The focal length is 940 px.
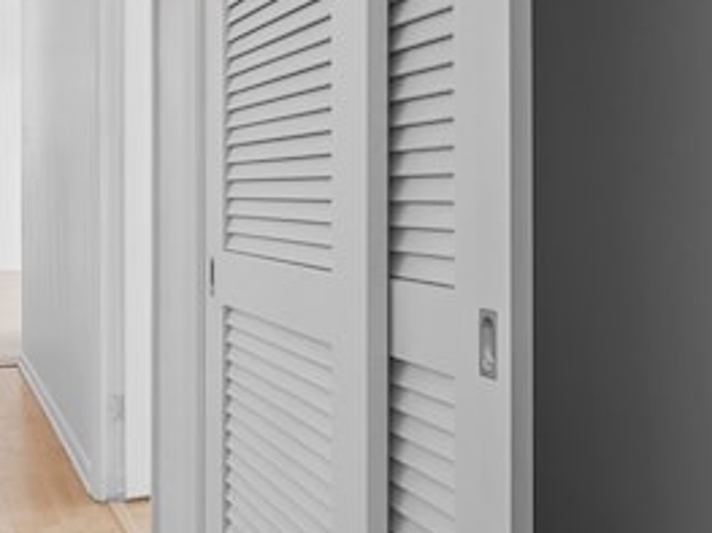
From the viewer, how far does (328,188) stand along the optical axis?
4.68 ft

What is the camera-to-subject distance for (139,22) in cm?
304

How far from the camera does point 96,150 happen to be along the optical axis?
3.19 meters

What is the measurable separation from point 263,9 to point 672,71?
813 mm

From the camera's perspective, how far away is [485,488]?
1048mm

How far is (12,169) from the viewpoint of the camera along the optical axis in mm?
10446

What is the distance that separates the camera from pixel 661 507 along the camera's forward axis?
76.8 inches

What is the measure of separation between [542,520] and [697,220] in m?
0.88

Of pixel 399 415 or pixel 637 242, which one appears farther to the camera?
pixel 637 242

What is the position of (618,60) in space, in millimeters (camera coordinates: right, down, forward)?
(555, -437, 1970)

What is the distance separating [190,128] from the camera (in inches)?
78.2

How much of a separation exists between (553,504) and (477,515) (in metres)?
1.29

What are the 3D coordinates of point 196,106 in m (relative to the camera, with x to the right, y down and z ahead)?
(-0.33, -0.34, 1.95)

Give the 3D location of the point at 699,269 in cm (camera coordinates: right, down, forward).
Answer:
(66, 0, 181)

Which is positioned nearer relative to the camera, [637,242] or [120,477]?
[637,242]

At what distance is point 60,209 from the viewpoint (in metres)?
3.95

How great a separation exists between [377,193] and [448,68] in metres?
0.21

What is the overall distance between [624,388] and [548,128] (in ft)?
1.99

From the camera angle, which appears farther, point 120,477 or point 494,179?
point 120,477

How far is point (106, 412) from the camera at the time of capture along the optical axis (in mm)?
3161

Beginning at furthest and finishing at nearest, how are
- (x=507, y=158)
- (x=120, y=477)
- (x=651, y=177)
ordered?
1. (x=120, y=477)
2. (x=651, y=177)
3. (x=507, y=158)

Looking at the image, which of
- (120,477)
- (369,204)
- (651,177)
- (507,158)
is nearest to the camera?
(507,158)

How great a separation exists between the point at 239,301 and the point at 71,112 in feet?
7.03
